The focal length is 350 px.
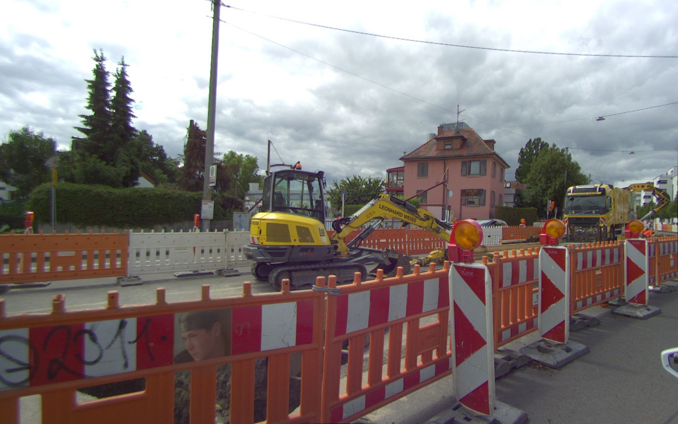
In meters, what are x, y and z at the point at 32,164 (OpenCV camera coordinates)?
(-17.61, -2.71, 19.79)

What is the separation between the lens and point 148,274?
27.9ft

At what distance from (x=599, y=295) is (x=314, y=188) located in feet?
18.6

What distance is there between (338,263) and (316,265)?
48cm

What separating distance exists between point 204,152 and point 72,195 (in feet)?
17.7

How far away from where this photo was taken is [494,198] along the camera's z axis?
37.4m

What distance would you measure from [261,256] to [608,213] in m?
24.8

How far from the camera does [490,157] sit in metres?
34.7

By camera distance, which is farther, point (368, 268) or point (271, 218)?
point (368, 268)

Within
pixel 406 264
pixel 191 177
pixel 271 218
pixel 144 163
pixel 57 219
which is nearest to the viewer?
pixel 271 218

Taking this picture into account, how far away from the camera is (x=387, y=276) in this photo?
8.42 m

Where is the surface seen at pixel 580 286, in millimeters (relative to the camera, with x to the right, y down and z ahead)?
(3650, 1050, 5319)

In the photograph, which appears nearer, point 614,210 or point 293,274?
point 293,274

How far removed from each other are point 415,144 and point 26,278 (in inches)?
1462

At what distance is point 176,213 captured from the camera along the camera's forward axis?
16.0m

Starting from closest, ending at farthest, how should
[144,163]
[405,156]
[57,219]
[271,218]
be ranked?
[271,218], [57,219], [405,156], [144,163]

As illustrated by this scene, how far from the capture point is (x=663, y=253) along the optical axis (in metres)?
8.15

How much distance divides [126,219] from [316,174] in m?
11.3

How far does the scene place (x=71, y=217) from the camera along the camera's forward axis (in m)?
14.1

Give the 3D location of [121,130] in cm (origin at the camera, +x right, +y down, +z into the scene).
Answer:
(-1252, -458, 1976)

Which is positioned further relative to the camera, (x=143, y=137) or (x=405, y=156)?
(x=143, y=137)

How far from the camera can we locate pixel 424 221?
928 centimetres

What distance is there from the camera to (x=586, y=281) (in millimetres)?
5453
